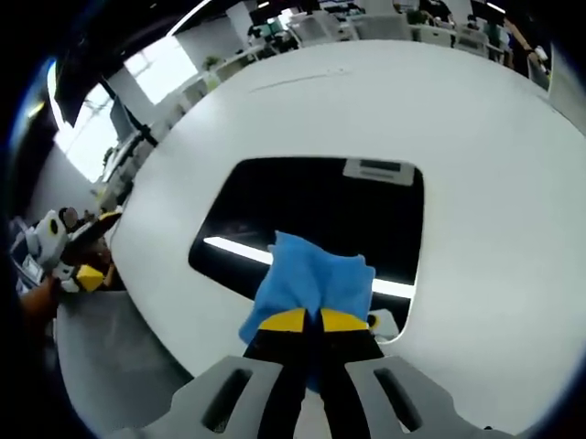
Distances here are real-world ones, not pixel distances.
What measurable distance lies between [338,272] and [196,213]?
212 millimetres

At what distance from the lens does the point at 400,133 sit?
19.2cm

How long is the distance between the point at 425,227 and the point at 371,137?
0.126 m

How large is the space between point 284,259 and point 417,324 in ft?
0.347

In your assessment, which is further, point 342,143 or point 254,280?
point 342,143

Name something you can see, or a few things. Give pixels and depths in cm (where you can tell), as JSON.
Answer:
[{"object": "mirror", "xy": [316, 215]}, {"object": "blue cleaning cloth", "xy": [311, 283], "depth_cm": 11.4}]

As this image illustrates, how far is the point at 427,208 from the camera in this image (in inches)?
5.54

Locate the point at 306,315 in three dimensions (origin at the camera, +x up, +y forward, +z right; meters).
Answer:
(-0.053, 0.102, 0.001)

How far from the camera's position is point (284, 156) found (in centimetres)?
22.2

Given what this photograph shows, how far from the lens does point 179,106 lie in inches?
131.20

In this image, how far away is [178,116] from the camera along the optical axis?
11.200 ft

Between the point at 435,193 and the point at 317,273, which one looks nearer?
the point at 317,273

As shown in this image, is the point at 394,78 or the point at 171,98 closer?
the point at 394,78

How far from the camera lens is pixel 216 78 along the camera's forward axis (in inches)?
101.54

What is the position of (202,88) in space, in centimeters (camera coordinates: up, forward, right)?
(305.8, 309.3, -226.7)

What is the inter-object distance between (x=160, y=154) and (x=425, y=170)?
71.2 cm

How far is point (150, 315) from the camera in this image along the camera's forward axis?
181 millimetres

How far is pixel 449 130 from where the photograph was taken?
17.2 cm
